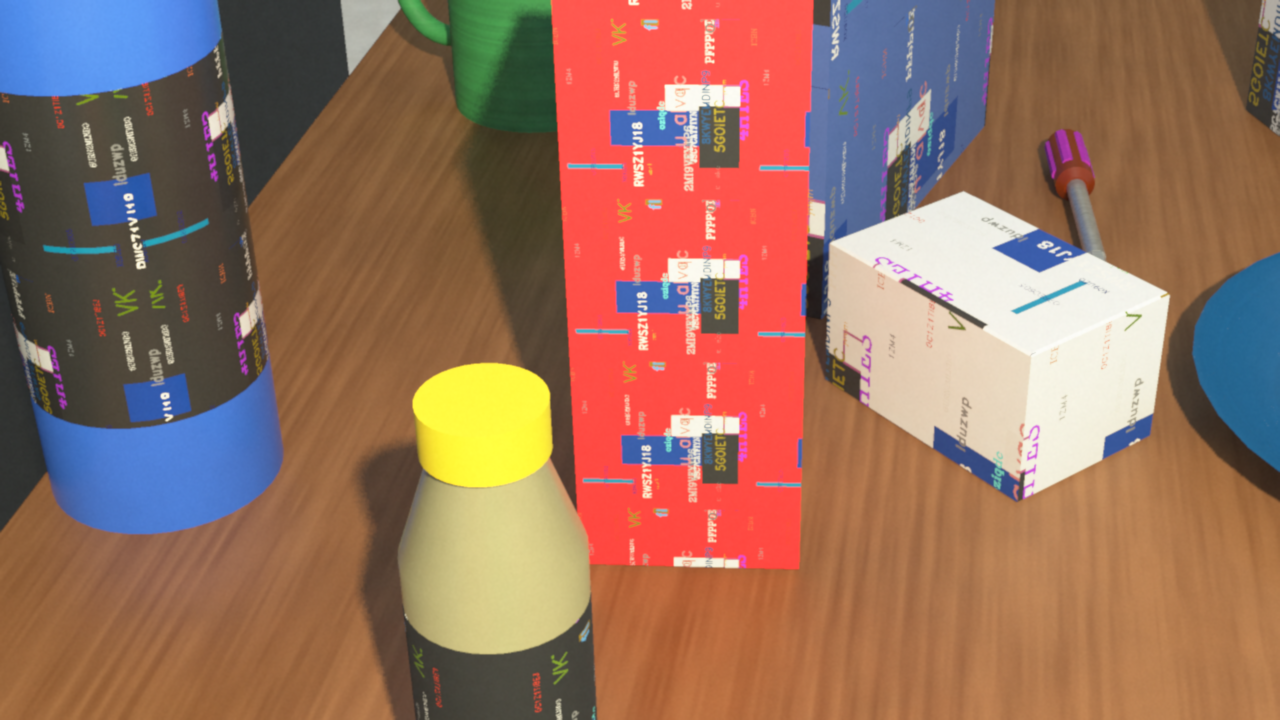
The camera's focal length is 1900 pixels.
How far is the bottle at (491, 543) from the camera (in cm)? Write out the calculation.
Physical span ~ 4.3 cm
Opposite edges: (398, 548), (587, 539)
Apparent span = sqrt((587 - 398)**2 + (548 - 539)**2) = 189 px
Distance = focal length * physical span / apparent span = 1900 * 4.3 / 189 = 43.2 cm
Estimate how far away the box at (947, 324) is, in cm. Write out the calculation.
Physical span ~ 11.9 cm
Opposite edges: (829, 265), (1150, 426)
Apparent span = sqrt((1150 - 829)**2 + (426 - 265)**2) = 359 px
Distance = focal length * physical span / apparent span = 1900 * 11.9 / 359 = 63.0 cm
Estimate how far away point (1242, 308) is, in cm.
66.5
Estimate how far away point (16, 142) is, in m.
0.53
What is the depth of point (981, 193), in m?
0.79
